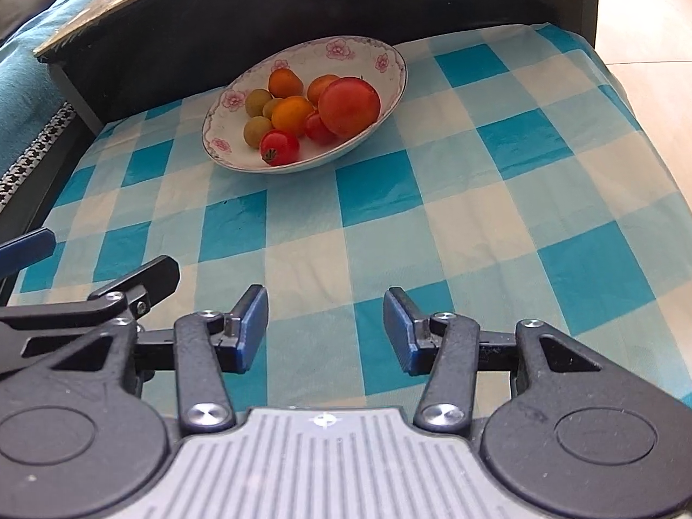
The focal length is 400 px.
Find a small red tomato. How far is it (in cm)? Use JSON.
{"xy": [280, 147], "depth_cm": 29.7}
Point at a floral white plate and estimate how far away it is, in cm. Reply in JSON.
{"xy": [369, 60], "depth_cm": 35.8}
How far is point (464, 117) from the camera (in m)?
0.301
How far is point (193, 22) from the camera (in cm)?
37.9
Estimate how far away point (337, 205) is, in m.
0.288
